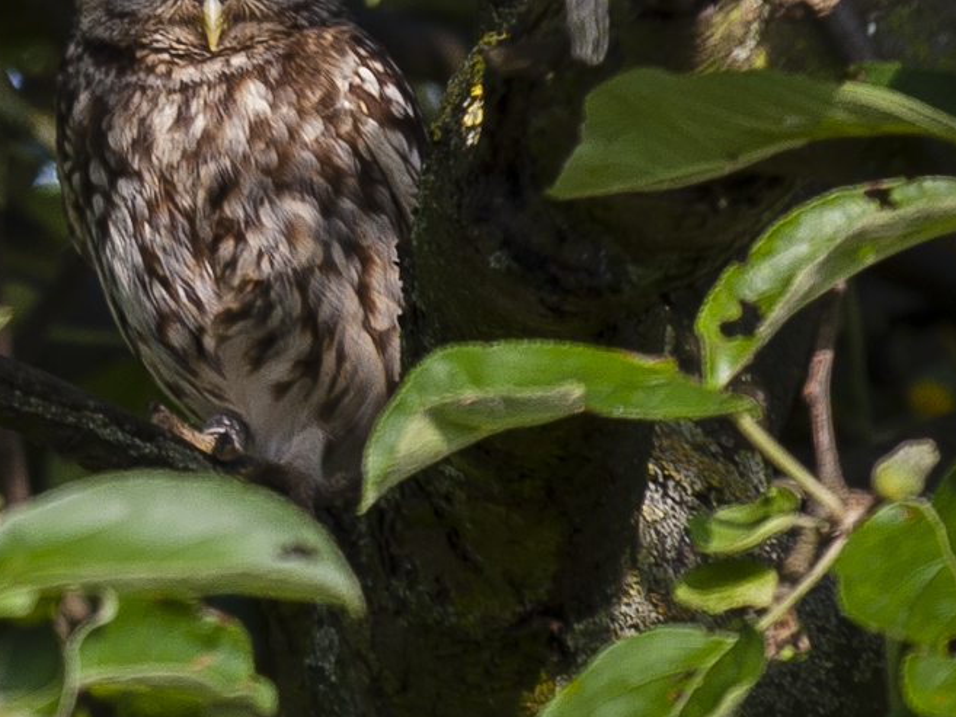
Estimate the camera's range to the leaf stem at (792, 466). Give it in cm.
79.3 cm or so.
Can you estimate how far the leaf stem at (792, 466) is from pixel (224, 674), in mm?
Roughly 170 mm in a straight line.
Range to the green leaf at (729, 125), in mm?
Estimated at 781 mm.
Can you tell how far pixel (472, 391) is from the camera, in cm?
About 79.7 cm from the camera.
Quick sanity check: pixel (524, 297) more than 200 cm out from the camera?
No
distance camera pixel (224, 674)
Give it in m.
I'd say 0.766 m.
